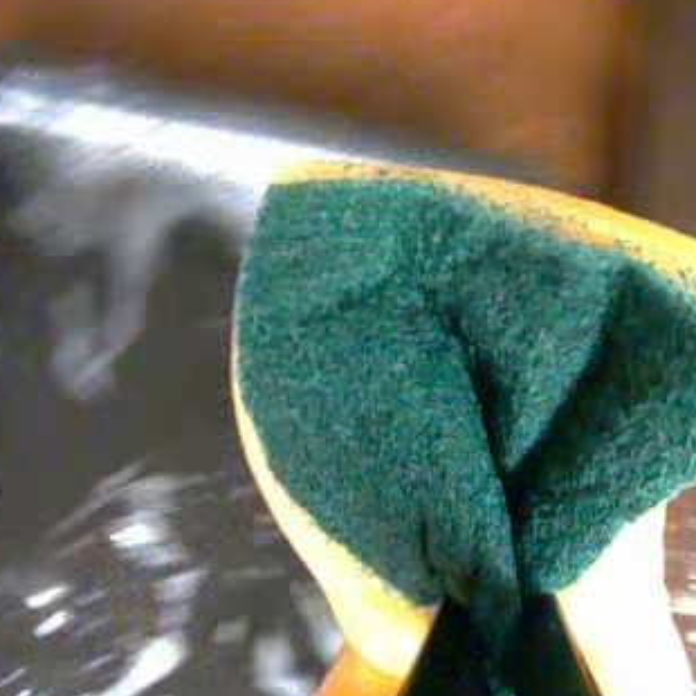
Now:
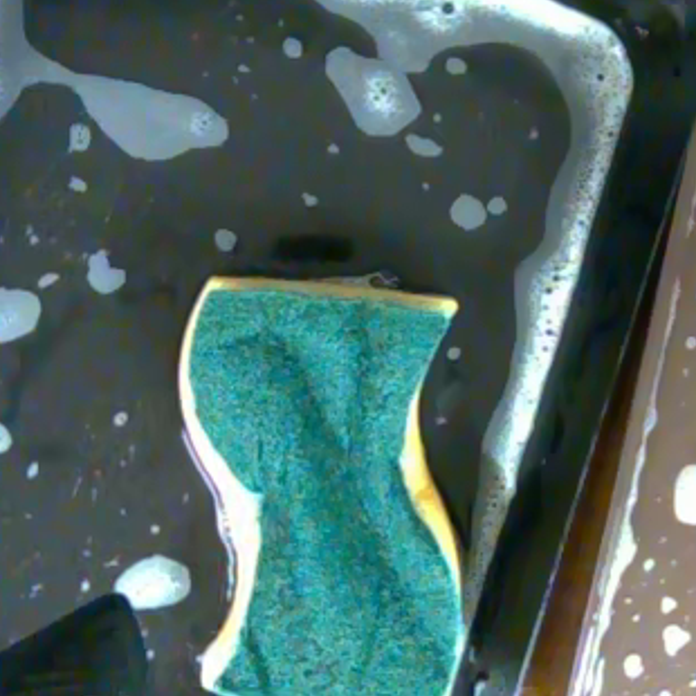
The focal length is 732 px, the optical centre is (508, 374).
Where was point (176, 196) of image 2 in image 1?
[124, 404]
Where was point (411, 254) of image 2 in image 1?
hidden
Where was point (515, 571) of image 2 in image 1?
hidden
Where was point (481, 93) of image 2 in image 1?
hidden
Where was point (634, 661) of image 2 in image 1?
out of view
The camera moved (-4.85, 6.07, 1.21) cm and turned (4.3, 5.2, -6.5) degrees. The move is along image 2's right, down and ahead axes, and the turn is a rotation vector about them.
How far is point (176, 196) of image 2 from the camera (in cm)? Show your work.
Same point in image 1: (124, 404)
Lens distortion: small
Corrected for the turn = (124, 404) rotated by (-4.3, -5.2, 6.5) degrees = (29, 412)
Shift in y = 412 - 196 = 216 px
Pixels from centre = 412 - 374 = 38 px
Depth = (focal length * move down - pixels from centre * move ahead) / shift = (732 * 6.07 - 38 * 1.21) / 216 = (4443.24 - 45.98) / 216 = 4397.26 / 216 = 20.4 cm
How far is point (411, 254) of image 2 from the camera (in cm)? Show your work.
Same point in image 1: hidden, so can't triangulate
Depth by eye ~ 22.0 cm
